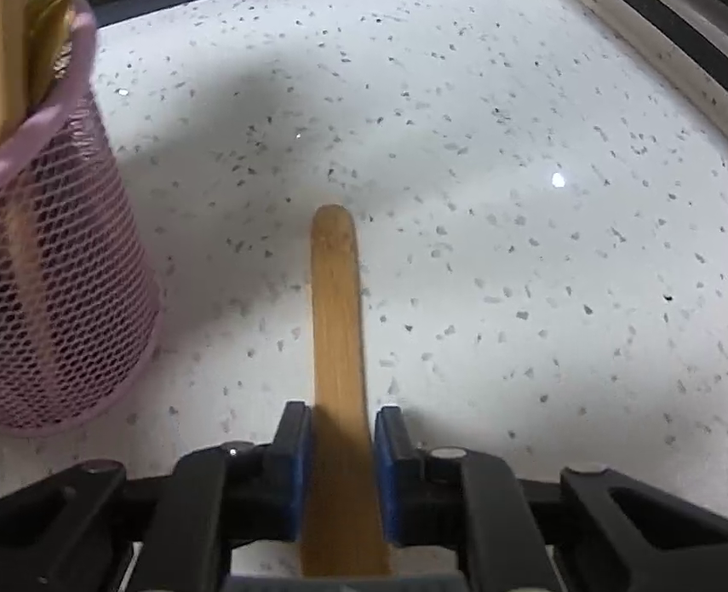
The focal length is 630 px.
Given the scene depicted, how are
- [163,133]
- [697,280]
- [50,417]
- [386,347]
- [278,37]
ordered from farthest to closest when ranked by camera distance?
[278,37], [163,133], [697,280], [386,347], [50,417]

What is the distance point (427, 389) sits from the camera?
18.4 cm

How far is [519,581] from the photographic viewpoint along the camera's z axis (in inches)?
2.49

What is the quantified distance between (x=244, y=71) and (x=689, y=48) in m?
0.186

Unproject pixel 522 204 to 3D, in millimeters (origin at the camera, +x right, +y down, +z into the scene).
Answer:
(58, -33, 225)

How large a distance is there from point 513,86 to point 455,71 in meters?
0.027

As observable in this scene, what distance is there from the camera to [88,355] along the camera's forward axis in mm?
154

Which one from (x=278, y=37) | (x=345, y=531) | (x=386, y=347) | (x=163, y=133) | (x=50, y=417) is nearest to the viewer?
(x=345, y=531)

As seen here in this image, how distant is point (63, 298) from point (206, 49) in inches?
6.75

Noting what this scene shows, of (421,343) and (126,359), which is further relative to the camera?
(421,343)

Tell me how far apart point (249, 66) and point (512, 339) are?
16.1 centimetres

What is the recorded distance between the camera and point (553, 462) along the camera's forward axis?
17.4cm

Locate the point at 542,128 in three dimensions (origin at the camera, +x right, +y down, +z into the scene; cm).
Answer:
(7.4, -6.8, 24.9)

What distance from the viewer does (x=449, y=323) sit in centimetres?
19.7

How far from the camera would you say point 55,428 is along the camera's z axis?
16.7 centimetres

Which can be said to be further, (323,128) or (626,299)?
(323,128)

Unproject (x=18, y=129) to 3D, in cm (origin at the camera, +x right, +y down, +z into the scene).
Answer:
(-6.4, -3.0, 10.3)

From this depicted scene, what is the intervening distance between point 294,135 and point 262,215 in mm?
41

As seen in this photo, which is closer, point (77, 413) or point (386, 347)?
point (77, 413)

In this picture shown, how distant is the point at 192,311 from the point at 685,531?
157 mm

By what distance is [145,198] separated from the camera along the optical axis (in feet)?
0.715

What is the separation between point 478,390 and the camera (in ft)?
0.608

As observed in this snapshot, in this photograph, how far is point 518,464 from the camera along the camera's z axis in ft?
0.568
